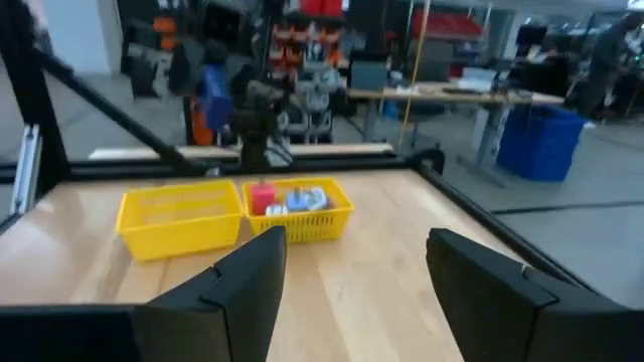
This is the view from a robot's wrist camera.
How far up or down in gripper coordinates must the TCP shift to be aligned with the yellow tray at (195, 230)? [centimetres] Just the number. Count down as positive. 15
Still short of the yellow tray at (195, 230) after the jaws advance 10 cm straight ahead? Yes
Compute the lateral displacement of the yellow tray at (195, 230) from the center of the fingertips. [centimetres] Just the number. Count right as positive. -17
